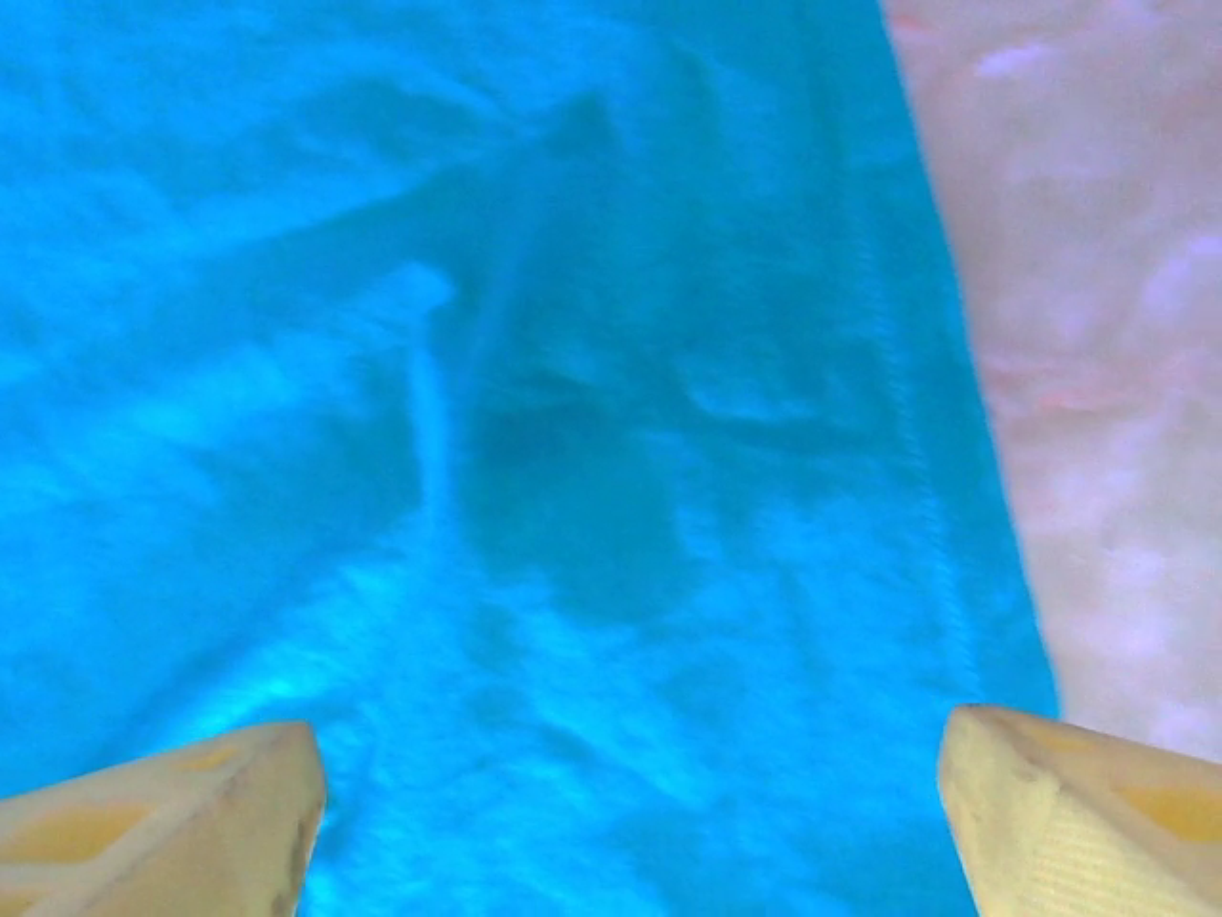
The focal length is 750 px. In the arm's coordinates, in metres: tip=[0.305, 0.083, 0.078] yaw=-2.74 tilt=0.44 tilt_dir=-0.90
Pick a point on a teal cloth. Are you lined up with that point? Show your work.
Teal cloth: pixel (489, 402)
Going straight down, the gripper lands at: (666, 627)
Offset right in the image ≈ -0.036 m
Offset up in the image ≈ 0.049 m
Image right, in the arm's axes = (cos(yaw), sin(yaw)) = (cos(-2.74), sin(-2.74)) = (-0.920, -0.391)
Image up, in the arm's axes = (-sin(yaw), cos(yaw)) = (0.391, -0.920)
Move = offset right × image right + offset up × image up = -0.036 × (-0.920, -0.391) + 0.049 × (0.391, -0.920) = (0.052, -0.031) m
Target = tip + move = (0.305, 0.083) + (0.052, -0.031) = (0.357, 0.052) m
Distance to move = √(0.052² + (-0.031)²) = 0.061 m
Lined up (within 0.02 m)? 0.061 ≥ 0.02, so no
